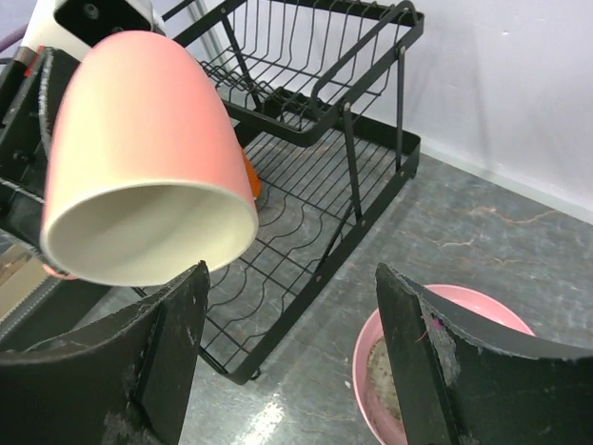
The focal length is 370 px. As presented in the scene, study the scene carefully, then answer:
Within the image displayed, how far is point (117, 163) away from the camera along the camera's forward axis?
0.122 m

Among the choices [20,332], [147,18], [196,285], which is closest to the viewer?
[196,285]

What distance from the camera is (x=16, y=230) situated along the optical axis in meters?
0.190

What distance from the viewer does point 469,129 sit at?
535 millimetres

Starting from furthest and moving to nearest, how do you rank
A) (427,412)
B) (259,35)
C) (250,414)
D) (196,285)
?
(259,35) → (250,414) → (196,285) → (427,412)

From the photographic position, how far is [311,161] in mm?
635

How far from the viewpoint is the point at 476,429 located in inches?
2.75

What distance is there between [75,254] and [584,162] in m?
0.544

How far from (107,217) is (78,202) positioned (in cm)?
4.3

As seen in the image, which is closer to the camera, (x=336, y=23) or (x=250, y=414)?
(x=250, y=414)

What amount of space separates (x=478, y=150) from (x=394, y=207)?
152mm

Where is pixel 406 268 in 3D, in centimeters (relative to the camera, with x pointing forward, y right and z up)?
(49.1, 14.6, -6.0)

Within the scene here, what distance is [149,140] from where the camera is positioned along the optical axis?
12.9 centimetres

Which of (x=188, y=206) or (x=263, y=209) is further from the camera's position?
(x=263, y=209)

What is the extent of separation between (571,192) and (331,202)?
32.3 cm

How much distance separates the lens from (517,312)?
430 millimetres

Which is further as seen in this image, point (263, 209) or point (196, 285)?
point (263, 209)

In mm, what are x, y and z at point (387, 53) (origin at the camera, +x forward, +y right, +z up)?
(358, 88, 163)

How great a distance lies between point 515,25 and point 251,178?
1.247ft

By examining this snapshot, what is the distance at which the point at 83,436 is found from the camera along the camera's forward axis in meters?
0.065

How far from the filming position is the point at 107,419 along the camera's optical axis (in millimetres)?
69

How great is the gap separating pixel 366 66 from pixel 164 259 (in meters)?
0.512

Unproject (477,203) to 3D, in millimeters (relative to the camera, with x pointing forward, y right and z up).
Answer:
(522, 255, 27)
